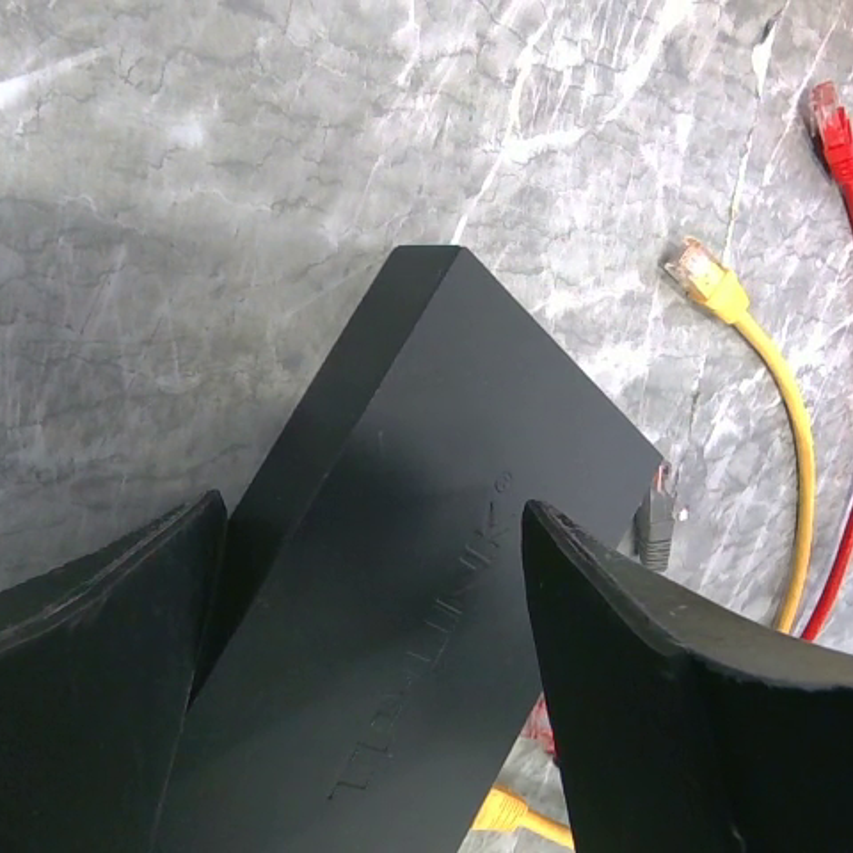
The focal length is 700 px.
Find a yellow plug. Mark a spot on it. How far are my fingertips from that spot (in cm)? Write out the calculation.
Where the fingertips would meet: at (367, 514), depth ≈ 14.9 cm
Yellow plug: at (711, 285), depth ≈ 22.8 cm
Forward = object depth − fingertip depth = 22.8 − 14.9 = 7.9 cm
Right of the fingertips ≈ 11.0 cm
Down from the fingertips ≈ -6.6 cm
Straight-line distance = √(forward² + right² + down²) = √(7.9² + 11.0² + (-6.6)²) = 15.1 cm
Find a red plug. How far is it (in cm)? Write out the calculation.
Pixel: (830, 119)
Edges: (818, 86), (850, 184)
Span in the image = √((850 − 818)² + (184 − 86)²) = 103 px
Actual span ≈ 3.9 cm
Depth = focal length × actual span ÷ span in the image = 700 × 3.9 ÷ 103 = 26.5 cm
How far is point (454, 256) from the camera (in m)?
0.14
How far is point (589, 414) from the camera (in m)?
0.18
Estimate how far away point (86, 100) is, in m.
0.12
